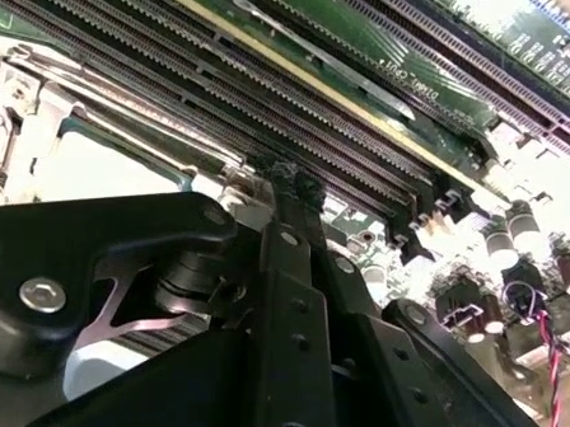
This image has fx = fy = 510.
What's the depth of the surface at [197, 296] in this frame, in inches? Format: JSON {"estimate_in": 4.2}
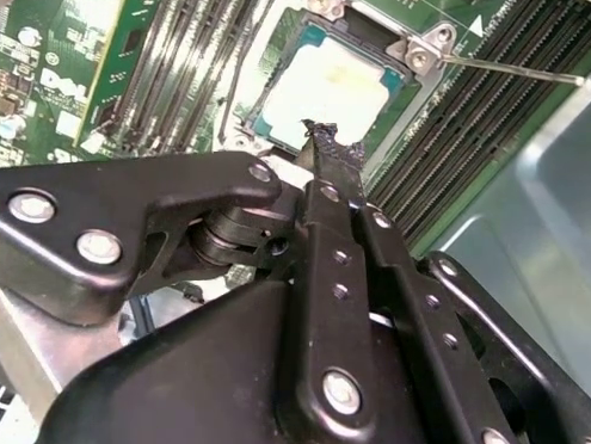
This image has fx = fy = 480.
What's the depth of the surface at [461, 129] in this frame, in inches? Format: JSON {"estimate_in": 8.2}
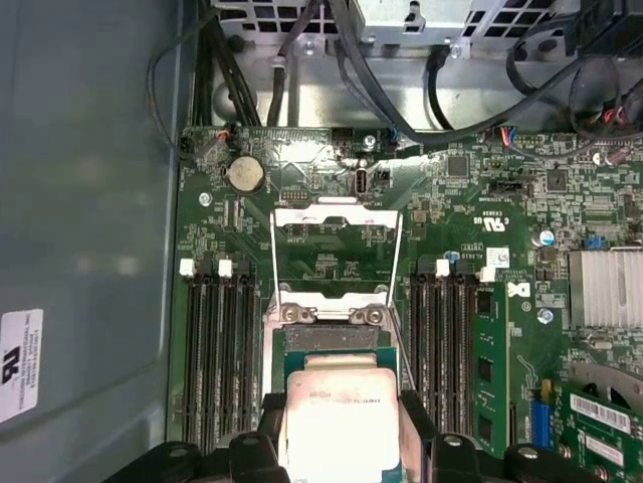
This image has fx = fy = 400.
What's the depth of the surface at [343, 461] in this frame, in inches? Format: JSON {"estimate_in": 5.7}
